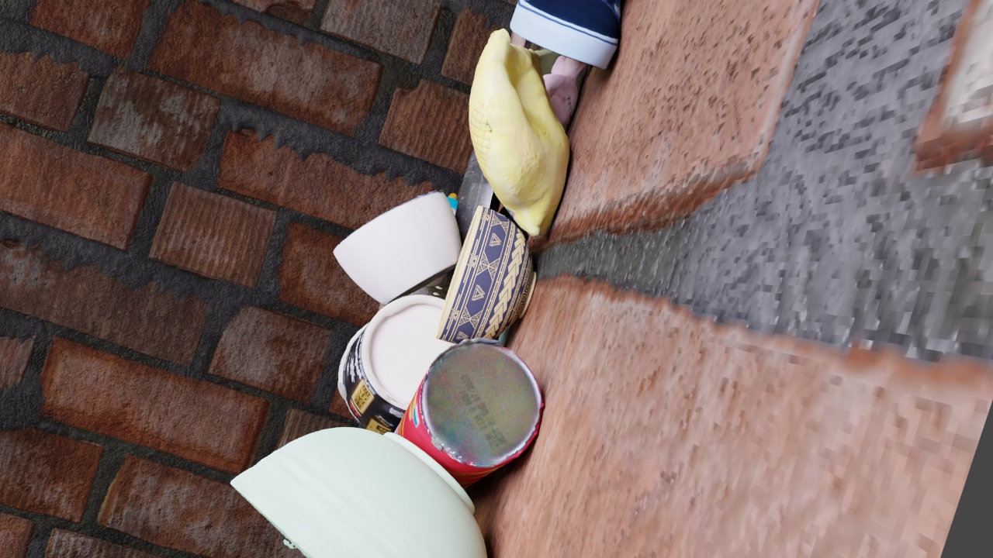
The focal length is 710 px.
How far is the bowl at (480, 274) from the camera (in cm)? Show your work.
Edge pixels: (502, 213), (457, 343)
Real size ≈ 11.1 cm
Size in pixels = √((502 − 457)² + (343 − 213)²) = 138 px
Depth = focal length × real size ÷ size in pixels = 710 × 11.1 ÷ 138 = 57.1 cm
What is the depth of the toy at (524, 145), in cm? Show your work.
Edge pixels: (484, 49), (552, 221)
Real size ≈ 14.6 cm
Size in pixels = √((552 − 484)² + (221 − 49)²) = 185 px
Depth = focal length × real size ÷ size in pixels = 710 × 14.6 ÷ 185 = 56.0 cm
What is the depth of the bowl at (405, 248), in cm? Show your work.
Edge pixels: (342, 268), (454, 212)
Real size ≈ 11.4 cm
Size in pixels = √((454 − 342)² + (268 − 212)²) = 125 px
Depth = focal length × real size ÷ size in pixels = 710 × 11.4 ÷ 125 = 64.8 cm
